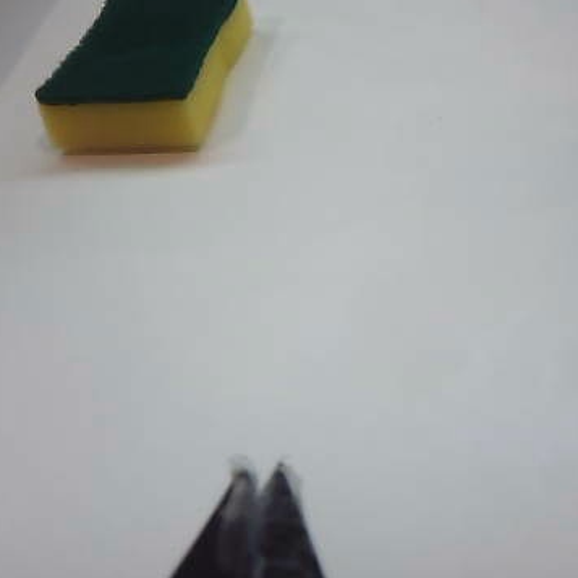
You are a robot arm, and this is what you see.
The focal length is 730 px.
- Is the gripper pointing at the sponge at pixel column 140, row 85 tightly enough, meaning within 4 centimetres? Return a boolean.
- False
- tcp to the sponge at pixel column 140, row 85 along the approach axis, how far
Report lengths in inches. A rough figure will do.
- Something like 9 inches.
